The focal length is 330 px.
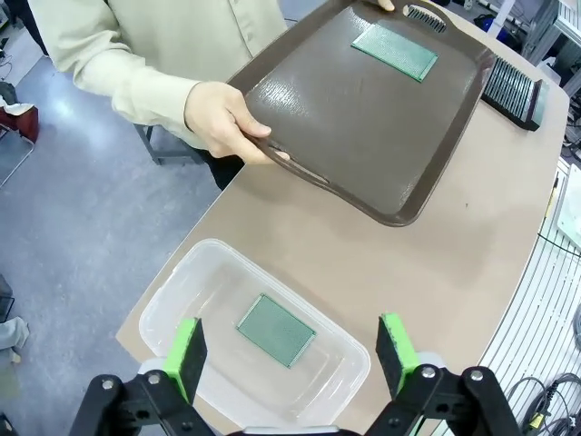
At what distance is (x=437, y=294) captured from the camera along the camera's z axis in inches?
21.70

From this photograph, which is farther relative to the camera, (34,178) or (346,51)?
(34,178)

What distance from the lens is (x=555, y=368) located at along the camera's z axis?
610mm

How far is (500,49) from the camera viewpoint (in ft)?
2.312

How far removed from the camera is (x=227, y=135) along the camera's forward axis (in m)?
0.381

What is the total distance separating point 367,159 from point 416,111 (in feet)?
0.391

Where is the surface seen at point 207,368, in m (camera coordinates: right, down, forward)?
(-0.149, 0.260, 0.530)

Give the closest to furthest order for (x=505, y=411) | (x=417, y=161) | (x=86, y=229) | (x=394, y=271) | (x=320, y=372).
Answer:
(x=505, y=411) → (x=417, y=161) → (x=320, y=372) → (x=394, y=271) → (x=86, y=229)

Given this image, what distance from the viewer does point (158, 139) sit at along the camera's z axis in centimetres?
158.3

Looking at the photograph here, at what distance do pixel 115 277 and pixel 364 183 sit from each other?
142.6 centimetres

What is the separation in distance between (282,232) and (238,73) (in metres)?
0.288

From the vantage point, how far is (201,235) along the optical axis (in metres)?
0.598

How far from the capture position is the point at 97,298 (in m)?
1.409

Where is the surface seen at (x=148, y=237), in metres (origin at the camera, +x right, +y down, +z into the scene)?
(-0.694, 0.077, 1.485)

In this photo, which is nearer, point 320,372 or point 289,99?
point 289,99

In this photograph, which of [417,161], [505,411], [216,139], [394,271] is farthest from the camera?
[394,271]

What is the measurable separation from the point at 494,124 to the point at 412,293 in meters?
0.448

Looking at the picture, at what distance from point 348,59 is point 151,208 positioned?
4.320ft

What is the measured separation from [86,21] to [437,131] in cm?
56.4

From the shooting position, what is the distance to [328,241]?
586 mm

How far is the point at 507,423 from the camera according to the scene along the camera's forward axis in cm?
6.7

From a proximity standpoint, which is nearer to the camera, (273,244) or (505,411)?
(505,411)

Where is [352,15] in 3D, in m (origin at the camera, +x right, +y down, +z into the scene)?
(0.114, -0.384, 0.522)
